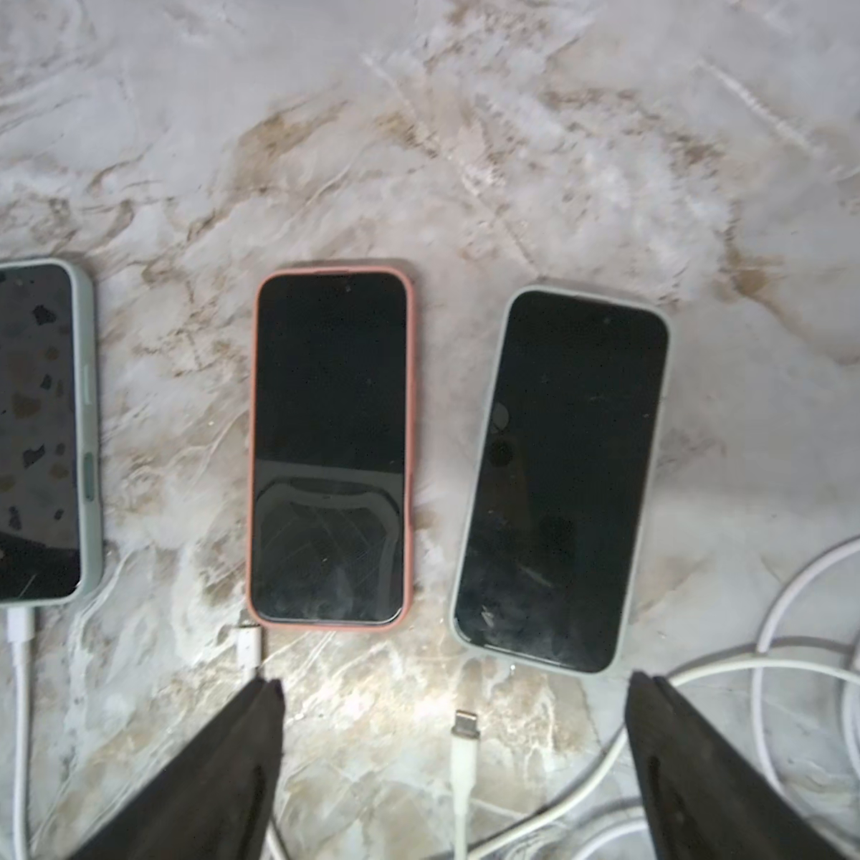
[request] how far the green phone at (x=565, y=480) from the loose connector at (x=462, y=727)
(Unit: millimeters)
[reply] 108
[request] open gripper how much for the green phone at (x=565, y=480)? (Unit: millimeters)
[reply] 70
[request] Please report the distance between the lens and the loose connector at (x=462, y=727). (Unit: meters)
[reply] 0.207
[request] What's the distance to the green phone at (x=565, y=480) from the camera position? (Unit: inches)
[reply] 8.0
